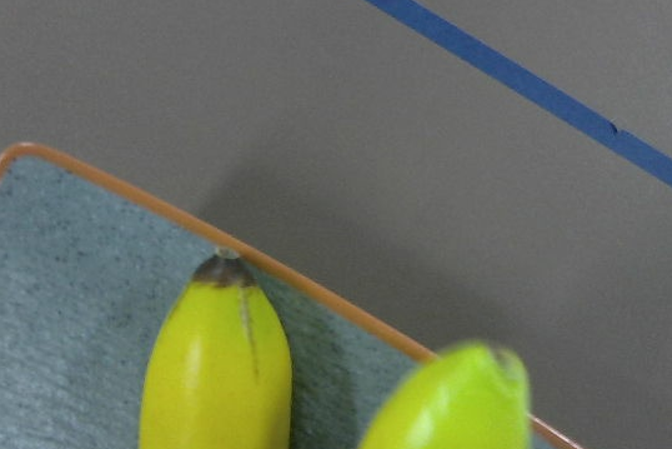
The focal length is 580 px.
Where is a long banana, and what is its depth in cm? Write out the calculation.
Pixel: (214, 434)
Endpoints: (144, 389), (290, 394)
Apparent size = √((290 - 144)² + (394 - 389)²) = 146 px
Physical size ≈ 3.5 cm
Distance from the camera = focal length · physical size / apparent size = 580 · 3.5 / 146 = 13.9 cm
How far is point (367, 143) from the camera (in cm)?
22.3
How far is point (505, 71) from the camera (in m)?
0.23
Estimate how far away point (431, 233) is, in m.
0.23
